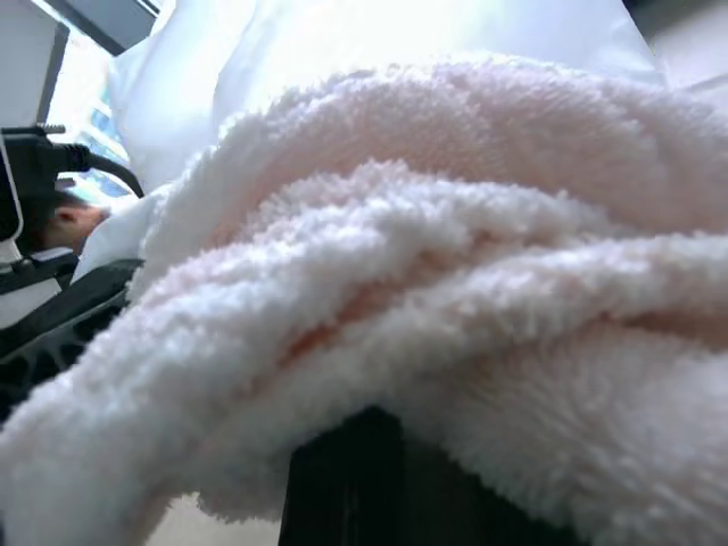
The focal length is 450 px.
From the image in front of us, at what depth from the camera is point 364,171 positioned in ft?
0.20

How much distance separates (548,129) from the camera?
64 millimetres

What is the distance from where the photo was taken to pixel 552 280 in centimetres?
5.7

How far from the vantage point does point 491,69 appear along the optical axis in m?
0.07

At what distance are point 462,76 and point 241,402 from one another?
0.06m

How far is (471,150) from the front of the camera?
64 mm

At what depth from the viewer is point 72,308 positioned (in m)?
0.10

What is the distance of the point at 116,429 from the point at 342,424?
0.099 ft

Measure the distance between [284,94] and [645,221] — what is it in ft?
0.18

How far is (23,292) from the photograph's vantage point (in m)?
0.13

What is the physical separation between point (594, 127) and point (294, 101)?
0.04 m

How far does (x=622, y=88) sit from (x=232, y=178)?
59 millimetres

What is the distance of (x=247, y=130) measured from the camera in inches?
2.58

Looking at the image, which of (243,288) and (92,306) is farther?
(92,306)

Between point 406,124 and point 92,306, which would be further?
point 92,306

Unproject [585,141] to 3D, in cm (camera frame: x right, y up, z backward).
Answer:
(3.3, 1.9, -6.4)

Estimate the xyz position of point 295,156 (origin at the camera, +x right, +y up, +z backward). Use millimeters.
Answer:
(-9, 17, -64)

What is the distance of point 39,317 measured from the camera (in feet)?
0.33

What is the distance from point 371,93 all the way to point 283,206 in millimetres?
21

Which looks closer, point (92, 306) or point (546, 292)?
point (546, 292)

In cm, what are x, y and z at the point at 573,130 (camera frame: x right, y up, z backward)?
(3.1, 2.1, -6.4)
